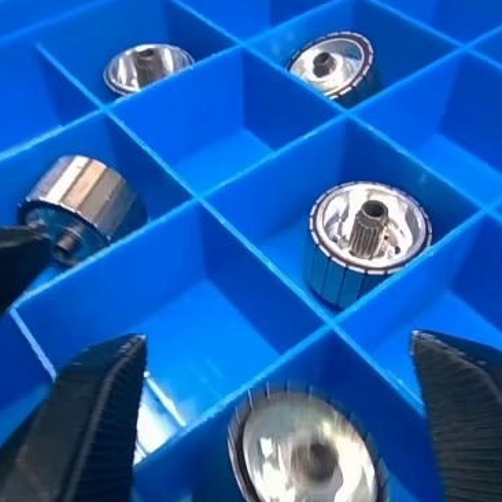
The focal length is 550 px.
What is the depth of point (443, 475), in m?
0.089
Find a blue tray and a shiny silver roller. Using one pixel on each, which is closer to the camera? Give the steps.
Blue tray: pixel (229, 148), depth ≈ 20.7 cm
Shiny silver roller: pixel (369, 228), depth ≈ 14.9 cm
Compare the depths: 14.9 < 20.7
Closer: shiny silver roller
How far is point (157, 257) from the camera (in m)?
0.151
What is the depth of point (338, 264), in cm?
15.1
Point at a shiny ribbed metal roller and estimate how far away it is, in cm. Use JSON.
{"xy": [290, 498], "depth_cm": 9.7}
